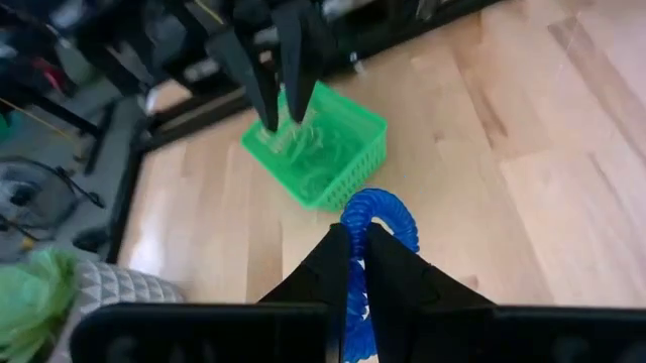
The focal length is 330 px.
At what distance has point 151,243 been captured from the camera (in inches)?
18.55

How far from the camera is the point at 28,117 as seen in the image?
3.712 meters

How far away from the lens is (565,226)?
0.255 meters

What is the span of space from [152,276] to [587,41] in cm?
52.5

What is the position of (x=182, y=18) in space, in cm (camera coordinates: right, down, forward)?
(-10.8, -12.6, 24.5)

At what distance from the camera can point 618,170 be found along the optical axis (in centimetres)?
25.6

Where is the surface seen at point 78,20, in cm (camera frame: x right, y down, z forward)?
(-113.7, -75.4, 148.6)

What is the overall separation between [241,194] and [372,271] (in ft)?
1.210

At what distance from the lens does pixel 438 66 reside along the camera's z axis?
380 millimetres

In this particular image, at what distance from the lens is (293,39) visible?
225 millimetres

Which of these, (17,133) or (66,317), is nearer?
(66,317)

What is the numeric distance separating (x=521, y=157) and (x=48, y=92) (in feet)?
14.477

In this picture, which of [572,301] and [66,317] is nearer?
[572,301]

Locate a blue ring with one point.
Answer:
(379,218)

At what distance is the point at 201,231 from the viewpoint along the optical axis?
17.17 inches

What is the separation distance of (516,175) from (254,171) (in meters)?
0.305

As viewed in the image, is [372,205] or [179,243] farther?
[179,243]

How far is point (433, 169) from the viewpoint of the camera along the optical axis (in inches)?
12.84
